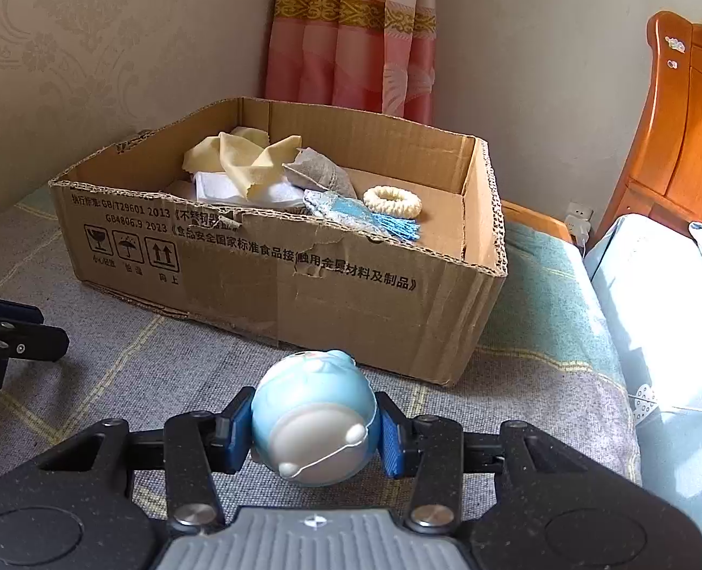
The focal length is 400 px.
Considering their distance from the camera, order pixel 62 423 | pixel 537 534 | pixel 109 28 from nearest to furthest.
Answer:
pixel 537 534
pixel 62 423
pixel 109 28

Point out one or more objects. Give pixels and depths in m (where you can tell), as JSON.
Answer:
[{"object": "cream ring", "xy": [392, 201]}, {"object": "open cardboard box", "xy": [275, 286], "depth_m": 0.186}, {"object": "pink curtain", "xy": [356, 33], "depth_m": 0.675}]

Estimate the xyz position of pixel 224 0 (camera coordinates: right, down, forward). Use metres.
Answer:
(-0.202, -0.493, 0.538)

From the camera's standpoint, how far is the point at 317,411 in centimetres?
10.3

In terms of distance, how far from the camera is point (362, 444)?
0.346 feet

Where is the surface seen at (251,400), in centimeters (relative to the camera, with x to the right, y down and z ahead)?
(-3.0, 3.5, 11.6)

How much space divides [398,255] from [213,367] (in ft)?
0.364

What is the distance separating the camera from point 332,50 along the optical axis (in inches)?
27.72

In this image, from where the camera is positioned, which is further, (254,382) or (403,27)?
(403,27)

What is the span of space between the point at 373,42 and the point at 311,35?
0.399ft

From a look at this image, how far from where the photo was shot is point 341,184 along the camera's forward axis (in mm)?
305

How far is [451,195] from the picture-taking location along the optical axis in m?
0.376

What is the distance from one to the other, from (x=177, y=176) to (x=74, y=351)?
0.182m

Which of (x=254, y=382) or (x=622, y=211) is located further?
(x=622, y=211)

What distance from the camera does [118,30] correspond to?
1.205 feet

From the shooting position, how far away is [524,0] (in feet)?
2.713

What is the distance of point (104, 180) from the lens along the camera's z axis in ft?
0.748

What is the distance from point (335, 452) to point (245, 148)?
27.6 cm
